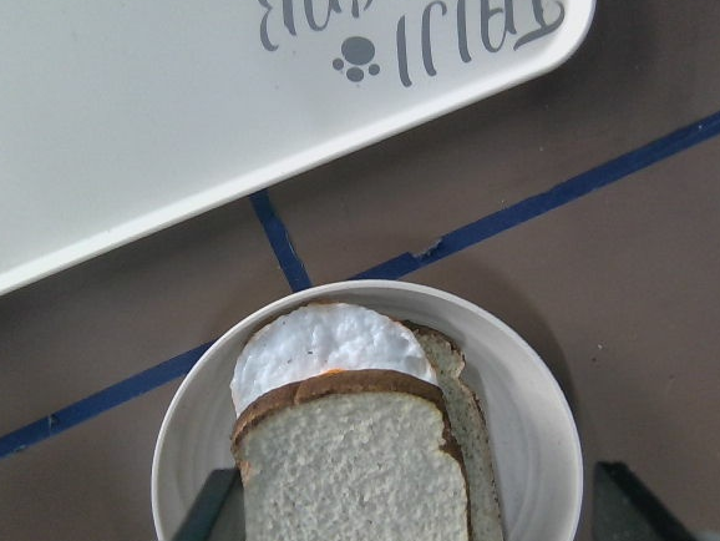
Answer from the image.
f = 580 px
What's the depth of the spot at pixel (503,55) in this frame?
26.1 cm

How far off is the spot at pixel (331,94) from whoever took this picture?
26.3 cm

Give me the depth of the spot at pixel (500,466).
28.1 cm

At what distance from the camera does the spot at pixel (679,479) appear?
29.3 cm

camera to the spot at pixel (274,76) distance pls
26.2 cm

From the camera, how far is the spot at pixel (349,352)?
25.7 cm

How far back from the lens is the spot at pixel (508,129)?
26.7 cm

